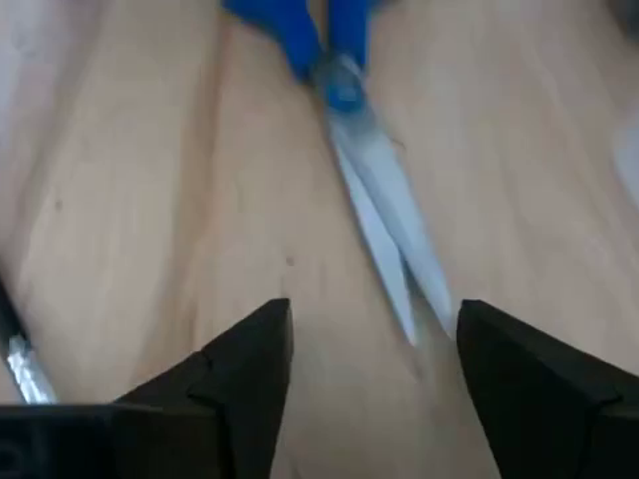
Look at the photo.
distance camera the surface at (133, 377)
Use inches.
Its depth is about 3.9 inches.

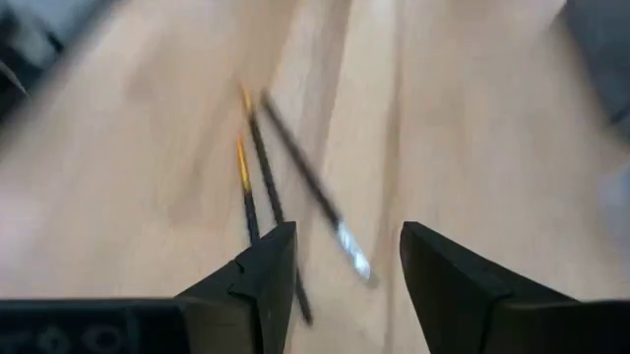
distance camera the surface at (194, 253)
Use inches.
Its depth is about 6.5 inches.

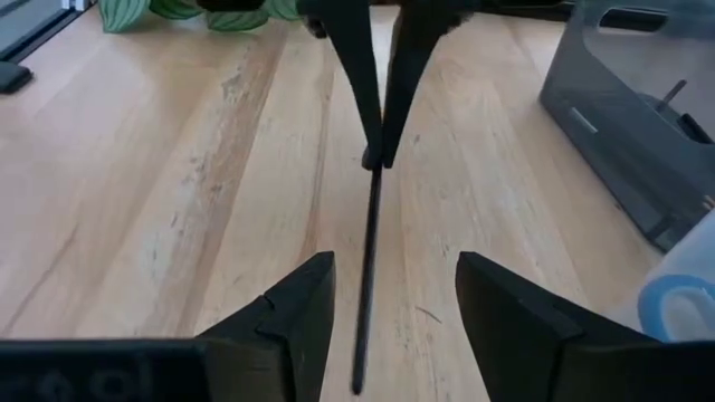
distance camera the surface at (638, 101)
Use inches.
Its depth is about 8.3 inches.

